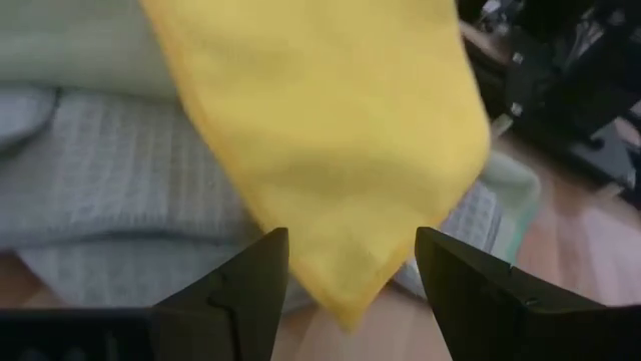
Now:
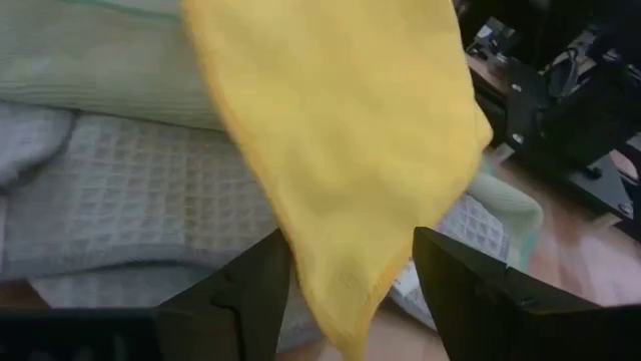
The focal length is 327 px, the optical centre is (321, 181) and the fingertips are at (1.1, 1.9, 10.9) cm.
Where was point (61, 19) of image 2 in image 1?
out of view
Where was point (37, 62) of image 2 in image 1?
[13, 40]
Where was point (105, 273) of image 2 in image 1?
[90, 243]
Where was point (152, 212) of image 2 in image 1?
[136, 185]
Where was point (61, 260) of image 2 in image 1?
[45, 230]
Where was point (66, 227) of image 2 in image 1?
[50, 199]
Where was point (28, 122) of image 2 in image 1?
[9, 101]
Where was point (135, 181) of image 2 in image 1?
[119, 155]
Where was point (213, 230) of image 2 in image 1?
[197, 201]
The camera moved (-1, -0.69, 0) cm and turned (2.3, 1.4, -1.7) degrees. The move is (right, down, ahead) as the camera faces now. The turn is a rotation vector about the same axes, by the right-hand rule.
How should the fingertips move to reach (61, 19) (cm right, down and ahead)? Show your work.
Match in image 1: out of view, so can't triangulate
Depth by eye ~ 14.0 cm
Right of the camera ~ -11.3 cm
Down from the camera ~ -7.0 cm
Offset = (right, down, depth) - fingertips = (-11.3, -7.0, 14.0) - (1.1, 1.9, 10.9) = (-12.4, -8.9, 3.1) cm
Is that point where the fingertips would close? no
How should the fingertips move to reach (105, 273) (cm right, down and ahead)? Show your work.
Match in image 1: (90, 243)
Lens distortion: small
Without the rotation = (90, 243) rotated by (-2.3, -1.4, 1.7) degrees = (74, 251)
Disparity in x = 74 - 105 = -31 px
Pixels from centre = 74 - 321 = -247 px
Depth = (focal length * move right - pixels from centre * move ahead) / disparity = (327 * (-1) - (-247) * 0) / (-31) = (-327 - 0) / (-31) = -327 / (-31) = 10.5 cm
Right of the camera = (x - centre x) * depth / focal length = (105 - 321) * 10.5 / 327 = -6.9 cm
Down from the camera = (y - centre y) * depth / focal length = (273 - 181) * 10.5 / 327 = 3.0 cm
Offset = (right, down, depth) - fingertips = (-6.9, 3.0, 10.5) - (1.1, 1.9, 10.9) = (-8.0, 1.1, -0.4) cm
Is that point where the fingertips would close? no
